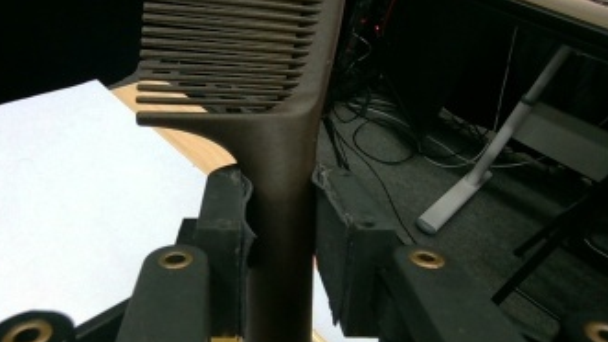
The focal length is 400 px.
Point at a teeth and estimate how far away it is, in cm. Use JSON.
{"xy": [230, 6], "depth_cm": 9.7}
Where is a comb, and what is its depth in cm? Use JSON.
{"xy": [239, 35], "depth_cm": 9.7}
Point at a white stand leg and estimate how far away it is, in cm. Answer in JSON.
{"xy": [441, 210], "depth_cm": 137.3}
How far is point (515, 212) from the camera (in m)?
1.477
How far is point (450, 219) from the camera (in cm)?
139.6
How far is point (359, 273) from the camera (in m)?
0.076
